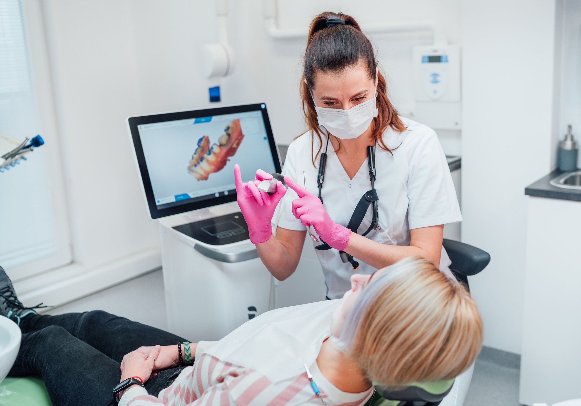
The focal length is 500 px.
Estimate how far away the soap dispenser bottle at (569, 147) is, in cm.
183.4
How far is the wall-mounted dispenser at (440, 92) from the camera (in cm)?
197.2
